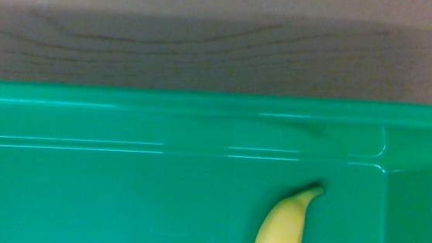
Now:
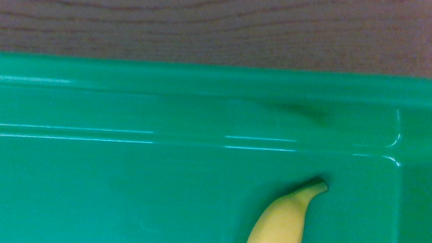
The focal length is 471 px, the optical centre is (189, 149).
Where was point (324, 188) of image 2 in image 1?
[321, 191]
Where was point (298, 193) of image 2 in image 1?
[299, 195]
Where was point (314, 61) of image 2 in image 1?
[312, 85]
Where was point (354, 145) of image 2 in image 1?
[347, 156]
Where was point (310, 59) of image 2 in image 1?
[308, 84]
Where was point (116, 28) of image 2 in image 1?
[146, 58]
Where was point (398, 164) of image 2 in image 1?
[384, 171]
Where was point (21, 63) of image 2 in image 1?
[89, 94]
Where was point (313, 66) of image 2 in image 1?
[311, 89]
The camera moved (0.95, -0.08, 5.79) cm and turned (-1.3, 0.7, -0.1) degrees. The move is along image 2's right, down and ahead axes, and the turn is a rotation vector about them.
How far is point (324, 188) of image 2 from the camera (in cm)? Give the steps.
In image 1: (321, 191)
Lens distortion: small
Without the rotation = (321, 191) rotated by (1.3, -0.7, 0.1) degrees = (315, 180)
Shift in x = 315 - 324 = -9 px, too small to triangulate
Estimated depth ≈ 30.2 cm
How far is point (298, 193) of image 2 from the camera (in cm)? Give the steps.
In image 1: (299, 195)
Lens distortion: small
Without the rotation = (299, 195) rotated by (1.3, -0.7, 0.1) degrees = (293, 184)
Shift in y = 184 - 193 = -9 px, too small to triangulate
Estimated depth ≈ 29.9 cm
